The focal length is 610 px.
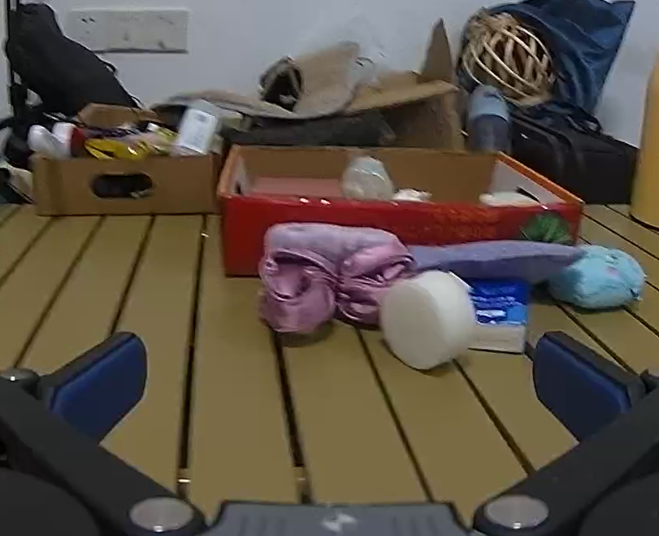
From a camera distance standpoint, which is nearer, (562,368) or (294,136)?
(562,368)

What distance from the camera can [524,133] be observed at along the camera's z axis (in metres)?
0.871

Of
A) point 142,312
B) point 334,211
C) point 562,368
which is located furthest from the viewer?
point 334,211

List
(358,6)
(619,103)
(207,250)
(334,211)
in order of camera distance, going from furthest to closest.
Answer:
(619,103), (358,6), (207,250), (334,211)

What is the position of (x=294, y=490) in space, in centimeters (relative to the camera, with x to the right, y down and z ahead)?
(-1.7, 10.9, 28.2)

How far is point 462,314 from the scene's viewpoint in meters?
0.368

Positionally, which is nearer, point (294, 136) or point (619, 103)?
point (294, 136)

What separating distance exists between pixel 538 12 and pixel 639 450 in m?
1.207

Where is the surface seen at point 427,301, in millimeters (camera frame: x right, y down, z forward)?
(60, 21, 373)

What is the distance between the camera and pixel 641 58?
51.06 inches

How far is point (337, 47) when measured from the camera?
101.5 cm

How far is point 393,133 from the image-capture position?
900 millimetres

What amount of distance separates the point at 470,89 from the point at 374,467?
3.352ft

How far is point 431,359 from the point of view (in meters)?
0.377

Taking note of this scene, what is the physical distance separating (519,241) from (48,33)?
0.859 meters

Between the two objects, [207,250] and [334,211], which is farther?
[207,250]

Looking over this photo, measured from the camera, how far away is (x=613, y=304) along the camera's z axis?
18.26 inches

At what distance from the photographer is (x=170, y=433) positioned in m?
0.316

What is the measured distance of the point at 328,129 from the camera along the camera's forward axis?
2.492 ft

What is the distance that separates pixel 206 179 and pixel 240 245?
0.603 ft

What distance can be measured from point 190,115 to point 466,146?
1.448 feet

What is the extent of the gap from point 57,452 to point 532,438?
0.298m

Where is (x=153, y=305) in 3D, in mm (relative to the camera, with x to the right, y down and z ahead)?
(-136, 31, 458)
